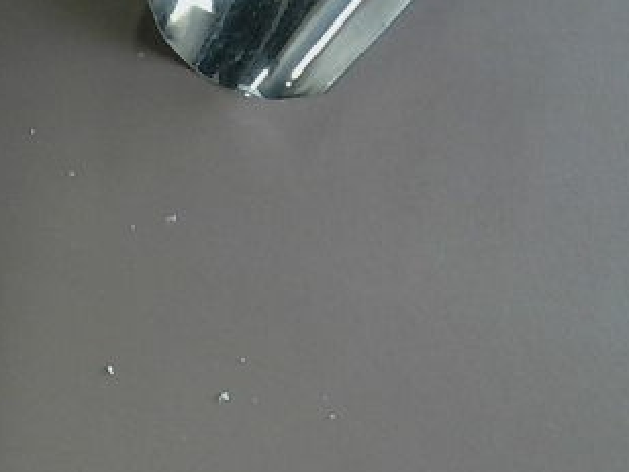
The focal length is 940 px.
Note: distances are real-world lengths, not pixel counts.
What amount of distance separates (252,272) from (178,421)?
2.22 inches

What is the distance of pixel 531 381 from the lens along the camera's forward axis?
0.335 metres

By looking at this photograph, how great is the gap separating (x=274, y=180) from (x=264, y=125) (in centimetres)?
1.9

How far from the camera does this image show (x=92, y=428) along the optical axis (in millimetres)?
310

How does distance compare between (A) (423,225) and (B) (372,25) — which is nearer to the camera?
(B) (372,25)

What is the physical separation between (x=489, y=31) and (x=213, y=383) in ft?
0.488

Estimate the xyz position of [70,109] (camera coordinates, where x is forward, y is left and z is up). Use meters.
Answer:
(0.303, 0.080, 0.042)

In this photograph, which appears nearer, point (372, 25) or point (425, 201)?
point (372, 25)

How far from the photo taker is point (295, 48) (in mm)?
299

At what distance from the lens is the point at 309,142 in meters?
0.318

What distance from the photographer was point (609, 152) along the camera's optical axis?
0.336m

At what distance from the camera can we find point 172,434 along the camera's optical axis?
0.314 meters

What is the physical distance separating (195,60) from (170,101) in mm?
17

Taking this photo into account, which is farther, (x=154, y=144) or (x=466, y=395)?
(x=466, y=395)

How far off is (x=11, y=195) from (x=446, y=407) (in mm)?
164

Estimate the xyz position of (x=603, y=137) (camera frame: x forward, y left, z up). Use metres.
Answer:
(0.335, -0.096, 0.033)

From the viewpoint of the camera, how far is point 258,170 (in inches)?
12.41

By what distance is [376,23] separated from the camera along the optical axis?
0.302 meters

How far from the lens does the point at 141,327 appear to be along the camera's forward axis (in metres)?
0.311

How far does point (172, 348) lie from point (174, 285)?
0.021m

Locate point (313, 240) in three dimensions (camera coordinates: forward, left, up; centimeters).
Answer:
(32.0, 0.1, -0.1)
